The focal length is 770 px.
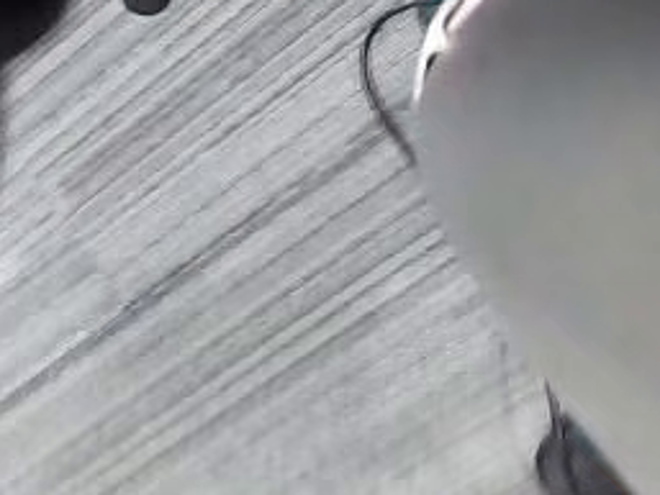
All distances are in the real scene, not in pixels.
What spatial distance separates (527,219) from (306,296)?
52.5 centimetres

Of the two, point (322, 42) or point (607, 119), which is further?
point (322, 42)

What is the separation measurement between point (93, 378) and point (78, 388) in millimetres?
17

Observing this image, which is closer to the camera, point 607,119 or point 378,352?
point 607,119

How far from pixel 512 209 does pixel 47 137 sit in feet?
1.791

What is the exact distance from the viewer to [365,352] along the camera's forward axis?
676 mm

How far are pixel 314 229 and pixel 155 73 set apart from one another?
0.182 meters

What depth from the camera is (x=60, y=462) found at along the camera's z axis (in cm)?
68.7

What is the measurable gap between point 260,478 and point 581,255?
0.602m

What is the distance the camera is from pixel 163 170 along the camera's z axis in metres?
0.624

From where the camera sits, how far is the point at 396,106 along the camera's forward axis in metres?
0.621

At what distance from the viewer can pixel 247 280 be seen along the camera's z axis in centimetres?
65.9

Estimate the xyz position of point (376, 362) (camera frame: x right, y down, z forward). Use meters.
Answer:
(0.034, 0.092, 0.677)

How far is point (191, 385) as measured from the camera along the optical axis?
67.9 centimetres

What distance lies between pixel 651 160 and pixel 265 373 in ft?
1.921

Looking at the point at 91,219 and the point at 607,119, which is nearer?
the point at 607,119

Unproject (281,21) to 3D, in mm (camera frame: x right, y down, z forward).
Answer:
(-36, -175, 590)

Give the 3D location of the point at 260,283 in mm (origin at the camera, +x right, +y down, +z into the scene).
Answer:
(-59, 29, 661)

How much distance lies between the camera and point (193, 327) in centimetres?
66.9

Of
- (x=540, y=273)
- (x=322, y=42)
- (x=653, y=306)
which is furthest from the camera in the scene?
(x=322, y=42)

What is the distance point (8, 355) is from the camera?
675 millimetres

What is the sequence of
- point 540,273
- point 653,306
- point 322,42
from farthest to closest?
point 322,42 → point 540,273 → point 653,306

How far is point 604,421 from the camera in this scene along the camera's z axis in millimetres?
135
